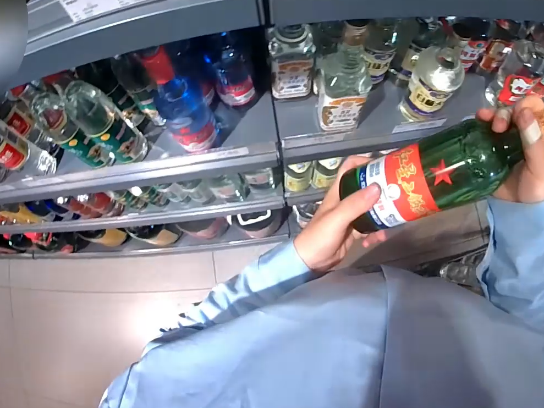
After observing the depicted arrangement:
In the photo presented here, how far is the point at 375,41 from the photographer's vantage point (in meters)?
0.443

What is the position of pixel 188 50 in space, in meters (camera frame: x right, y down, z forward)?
(-0.121, -0.217, 0.438)

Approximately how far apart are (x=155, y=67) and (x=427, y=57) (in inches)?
14.69

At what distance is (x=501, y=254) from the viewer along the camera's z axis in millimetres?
282

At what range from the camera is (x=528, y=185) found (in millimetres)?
224

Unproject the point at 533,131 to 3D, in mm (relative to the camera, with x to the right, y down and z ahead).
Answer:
(201, -47, 199)

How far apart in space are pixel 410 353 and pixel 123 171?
556 mm

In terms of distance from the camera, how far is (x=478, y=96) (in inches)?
21.63

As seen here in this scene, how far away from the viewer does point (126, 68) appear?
422mm

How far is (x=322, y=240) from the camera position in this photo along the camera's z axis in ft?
1.072

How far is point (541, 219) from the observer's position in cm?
22.8

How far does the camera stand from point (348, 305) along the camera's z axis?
0.254 metres

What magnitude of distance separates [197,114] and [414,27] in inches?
14.08

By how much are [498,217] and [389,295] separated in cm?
13.0

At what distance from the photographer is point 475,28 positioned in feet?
1.399

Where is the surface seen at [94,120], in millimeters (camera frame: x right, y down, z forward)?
(-294, -129, 492)
